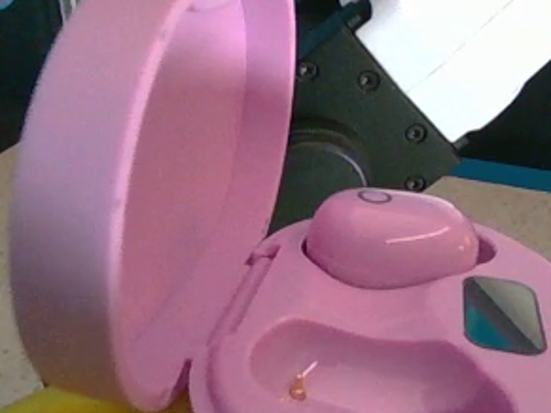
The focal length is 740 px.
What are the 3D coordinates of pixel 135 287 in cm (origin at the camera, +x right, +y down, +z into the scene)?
(-1.2, 0.7, 7.1)

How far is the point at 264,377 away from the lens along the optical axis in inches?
2.74

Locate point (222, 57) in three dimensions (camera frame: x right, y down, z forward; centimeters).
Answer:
(-0.6, -1.7, 8.7)

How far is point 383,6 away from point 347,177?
48 mm

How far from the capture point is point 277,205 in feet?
0.670

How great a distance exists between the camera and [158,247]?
7.7 centimetres

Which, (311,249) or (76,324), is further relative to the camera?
(311,249)

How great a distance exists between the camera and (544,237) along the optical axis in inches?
23.44

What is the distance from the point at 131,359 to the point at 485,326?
33 millimetres

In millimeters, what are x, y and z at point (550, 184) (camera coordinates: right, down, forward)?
(267, -20, 693)

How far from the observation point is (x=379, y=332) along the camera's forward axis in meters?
0.073

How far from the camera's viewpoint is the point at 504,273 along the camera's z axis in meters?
0.084

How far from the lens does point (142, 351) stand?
0.227 feet

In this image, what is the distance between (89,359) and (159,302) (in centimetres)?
1.9

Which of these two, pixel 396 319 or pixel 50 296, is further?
pixel 396 319

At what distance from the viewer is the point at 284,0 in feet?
0.287

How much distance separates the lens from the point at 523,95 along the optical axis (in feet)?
2.206

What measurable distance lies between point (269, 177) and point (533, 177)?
0.651 metres

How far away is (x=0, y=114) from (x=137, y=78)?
2.566 ft

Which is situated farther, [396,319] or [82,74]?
[396,319]
